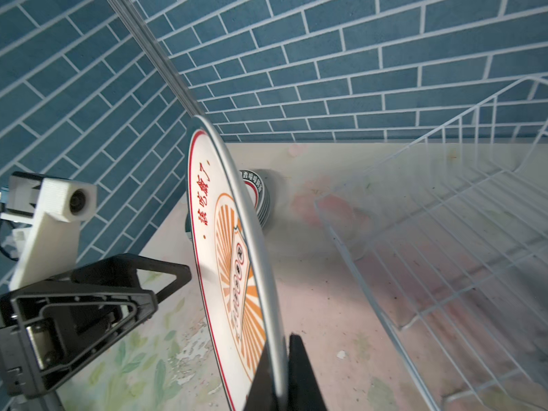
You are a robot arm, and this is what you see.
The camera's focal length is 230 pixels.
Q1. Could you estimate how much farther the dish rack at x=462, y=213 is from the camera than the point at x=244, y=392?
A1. 0.199m

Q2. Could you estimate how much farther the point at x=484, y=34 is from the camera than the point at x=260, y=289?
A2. 0.266m

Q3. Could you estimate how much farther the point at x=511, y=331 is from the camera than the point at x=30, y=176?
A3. 0.074m

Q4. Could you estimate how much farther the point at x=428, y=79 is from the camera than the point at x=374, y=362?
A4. 0.119m

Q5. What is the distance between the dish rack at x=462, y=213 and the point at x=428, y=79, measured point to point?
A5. 0.227m

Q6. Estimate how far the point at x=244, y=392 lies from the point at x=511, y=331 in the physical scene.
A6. 0.311m

